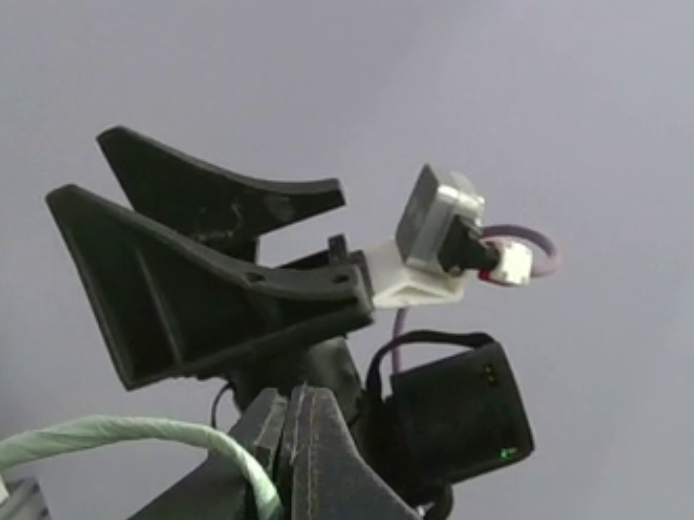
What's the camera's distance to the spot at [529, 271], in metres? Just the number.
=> 0.370
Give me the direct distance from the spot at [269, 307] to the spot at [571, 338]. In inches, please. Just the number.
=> 23.9
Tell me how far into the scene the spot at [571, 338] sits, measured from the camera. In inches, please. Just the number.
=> 33.7
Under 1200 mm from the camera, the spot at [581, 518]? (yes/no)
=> yes
